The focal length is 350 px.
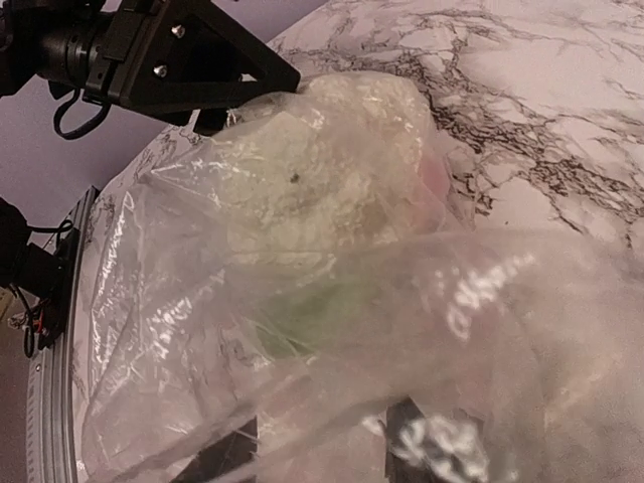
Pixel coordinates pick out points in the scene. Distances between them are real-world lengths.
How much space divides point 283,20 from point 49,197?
53.1 cm

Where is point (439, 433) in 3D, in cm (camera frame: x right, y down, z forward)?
(4.8, 7.5, 11.4)

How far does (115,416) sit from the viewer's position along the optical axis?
0.191 meters

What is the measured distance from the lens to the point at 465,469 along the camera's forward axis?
10.2 cm

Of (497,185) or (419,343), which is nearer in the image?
(419,343)

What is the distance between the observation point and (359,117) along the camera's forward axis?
0.157m

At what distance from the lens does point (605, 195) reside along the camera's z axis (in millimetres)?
124

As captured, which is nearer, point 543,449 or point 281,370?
point 543,449

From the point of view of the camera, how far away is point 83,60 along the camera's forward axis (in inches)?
6.19

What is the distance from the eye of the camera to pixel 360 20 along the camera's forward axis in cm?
34.0

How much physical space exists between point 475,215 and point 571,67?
0.454 ft

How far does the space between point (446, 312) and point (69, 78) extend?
0.254 meters

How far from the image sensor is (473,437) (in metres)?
0.108

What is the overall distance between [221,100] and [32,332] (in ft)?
1.338

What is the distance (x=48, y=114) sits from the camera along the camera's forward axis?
43.3cm

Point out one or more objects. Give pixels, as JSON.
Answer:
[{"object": "bag", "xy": [202, 253]}]

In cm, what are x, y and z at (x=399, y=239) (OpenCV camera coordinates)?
(3.9, 0.0, 15.3)
